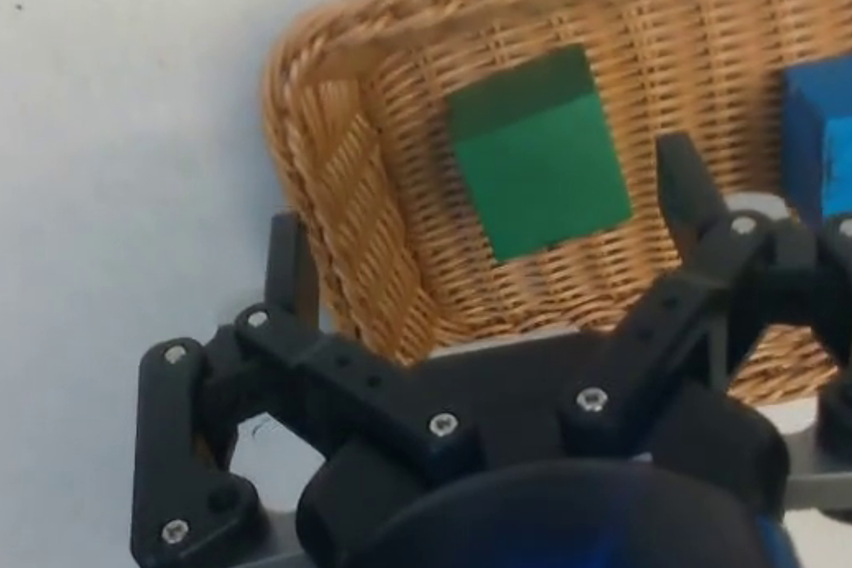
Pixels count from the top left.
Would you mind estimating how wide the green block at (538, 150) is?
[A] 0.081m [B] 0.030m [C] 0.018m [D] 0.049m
D

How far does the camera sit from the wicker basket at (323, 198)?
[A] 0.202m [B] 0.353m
B

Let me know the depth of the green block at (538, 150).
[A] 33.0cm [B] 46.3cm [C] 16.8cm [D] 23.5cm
A

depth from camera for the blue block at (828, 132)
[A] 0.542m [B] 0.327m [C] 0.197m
B

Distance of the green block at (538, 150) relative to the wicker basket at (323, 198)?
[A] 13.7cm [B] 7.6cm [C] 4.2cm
B

